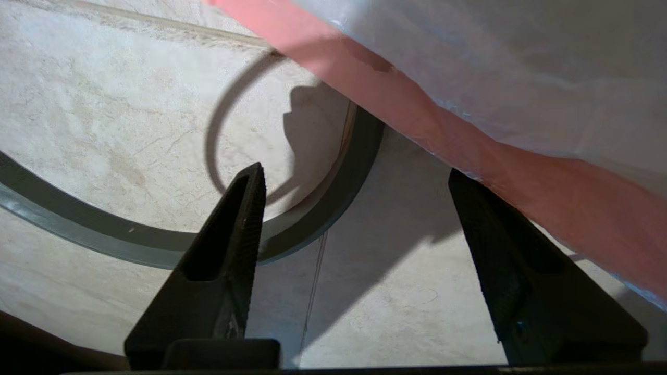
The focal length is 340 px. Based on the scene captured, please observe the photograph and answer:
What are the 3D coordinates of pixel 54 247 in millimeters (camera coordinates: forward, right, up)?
(239, -202, -44)

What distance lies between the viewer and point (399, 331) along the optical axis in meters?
0.245

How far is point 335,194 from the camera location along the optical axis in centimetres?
16.5

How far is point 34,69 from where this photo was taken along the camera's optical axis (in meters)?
0.142

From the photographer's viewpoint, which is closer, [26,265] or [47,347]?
[26,265]

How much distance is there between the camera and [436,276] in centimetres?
20.0

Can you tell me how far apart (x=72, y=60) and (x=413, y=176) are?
0.155m

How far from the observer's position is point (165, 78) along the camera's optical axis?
5.45 inches

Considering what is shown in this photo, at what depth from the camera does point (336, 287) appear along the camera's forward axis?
0.723 ft

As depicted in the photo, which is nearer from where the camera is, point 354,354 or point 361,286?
point 361,286

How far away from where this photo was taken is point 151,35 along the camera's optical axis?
12.8 cm

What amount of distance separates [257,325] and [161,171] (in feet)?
0.522

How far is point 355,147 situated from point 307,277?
0.349 feet

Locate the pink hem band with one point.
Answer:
(469, 151)

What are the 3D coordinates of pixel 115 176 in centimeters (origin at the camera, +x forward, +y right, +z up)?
(17.8, -11.8, 0.6)

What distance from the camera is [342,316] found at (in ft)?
0.795

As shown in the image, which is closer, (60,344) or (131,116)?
(131,116)

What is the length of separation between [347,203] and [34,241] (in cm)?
23.2
